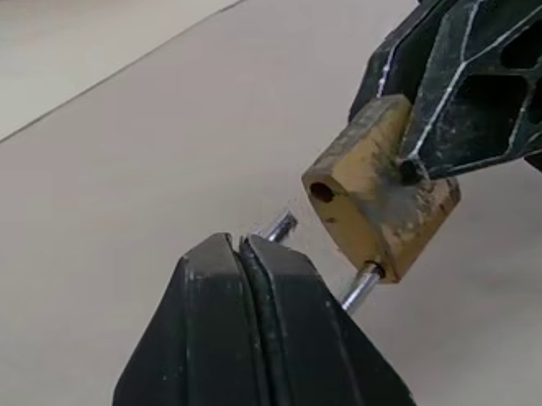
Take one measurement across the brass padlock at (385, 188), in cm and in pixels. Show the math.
Actual size ≈ 2.4 cm
Opposite edges: (334, 141), (434, 233)
Apparent size = √((434 − 334)² + (233 − 141)²) = 136 px
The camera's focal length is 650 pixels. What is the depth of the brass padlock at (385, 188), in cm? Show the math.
Distance from the camera = focal length × actual size ÷ apparent size = 650 × 2.4 ÷ 136 = 11.5 cm
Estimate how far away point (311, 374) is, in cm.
6.5
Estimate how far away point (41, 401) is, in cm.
21.2
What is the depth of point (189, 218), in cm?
27.9
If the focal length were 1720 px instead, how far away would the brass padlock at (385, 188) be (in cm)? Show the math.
Distance from the camera = focal length × actual size ÷ apparent size = 1720 × 2.4 ÷ 136 = 30.4 cm
